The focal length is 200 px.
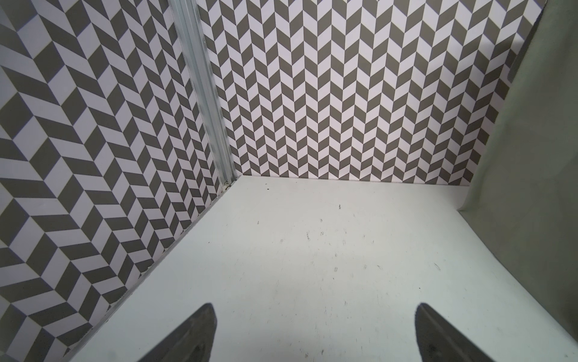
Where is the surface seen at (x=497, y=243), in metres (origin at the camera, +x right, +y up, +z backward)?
(0.284, -0.076, -0.283)

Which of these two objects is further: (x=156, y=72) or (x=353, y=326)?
(x=156, y=72)

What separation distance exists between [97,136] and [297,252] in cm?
30.4

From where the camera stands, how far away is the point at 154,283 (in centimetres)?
26.2

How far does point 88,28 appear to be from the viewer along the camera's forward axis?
250 millimetres

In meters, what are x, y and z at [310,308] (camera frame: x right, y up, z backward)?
(0.016, -0.127, -0.222)

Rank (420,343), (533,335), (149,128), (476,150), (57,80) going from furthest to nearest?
(476,150) → (149,128) → (57,80) → (533,335) → (420,343)

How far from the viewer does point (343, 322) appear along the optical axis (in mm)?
209

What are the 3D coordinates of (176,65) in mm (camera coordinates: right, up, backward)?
(-224, 212, -382)

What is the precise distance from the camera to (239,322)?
0.212 meters

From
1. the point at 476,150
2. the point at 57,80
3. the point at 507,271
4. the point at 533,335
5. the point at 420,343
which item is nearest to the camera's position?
the point at 420,343

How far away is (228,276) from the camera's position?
0.851ft

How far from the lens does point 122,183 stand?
29.8 cm

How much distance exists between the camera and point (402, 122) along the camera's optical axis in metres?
0.428

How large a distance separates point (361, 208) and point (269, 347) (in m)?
0.256

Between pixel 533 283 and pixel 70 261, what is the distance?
0.551 meters

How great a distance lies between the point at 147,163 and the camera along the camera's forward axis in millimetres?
333

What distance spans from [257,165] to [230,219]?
198 mm

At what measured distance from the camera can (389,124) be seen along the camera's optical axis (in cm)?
43.2

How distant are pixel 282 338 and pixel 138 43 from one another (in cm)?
42.7

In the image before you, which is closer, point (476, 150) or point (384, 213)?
point (384, 213)

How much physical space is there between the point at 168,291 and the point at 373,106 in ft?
1.507

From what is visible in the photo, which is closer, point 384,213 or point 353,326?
point 353,326
